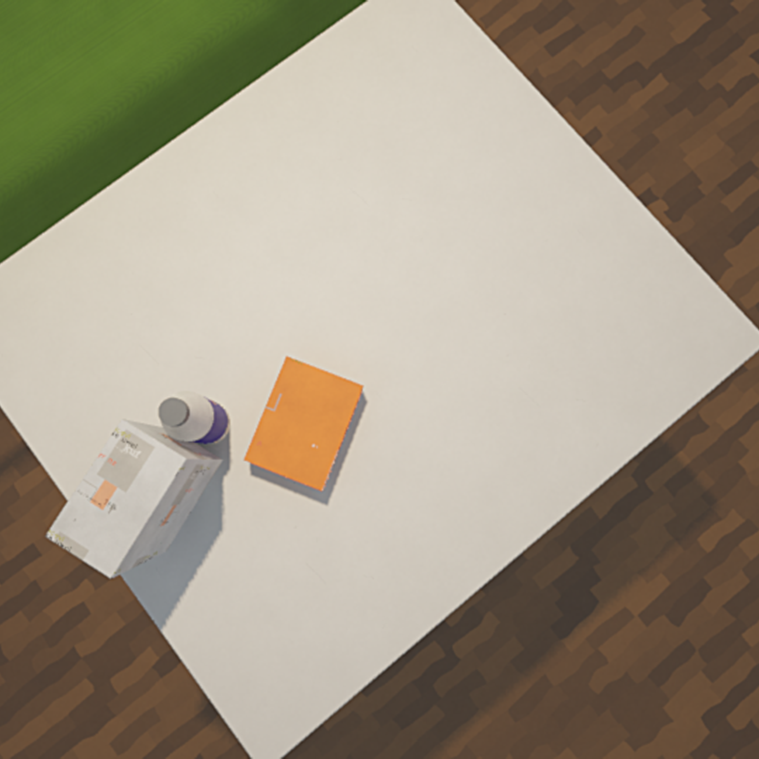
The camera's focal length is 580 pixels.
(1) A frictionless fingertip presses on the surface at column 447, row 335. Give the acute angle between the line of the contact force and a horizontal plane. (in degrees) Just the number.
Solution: 90
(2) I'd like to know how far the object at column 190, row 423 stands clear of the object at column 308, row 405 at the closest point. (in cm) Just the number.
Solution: 4.0
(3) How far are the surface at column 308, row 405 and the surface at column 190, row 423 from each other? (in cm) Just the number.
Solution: 15.7
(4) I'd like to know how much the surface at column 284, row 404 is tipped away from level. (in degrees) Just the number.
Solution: 0
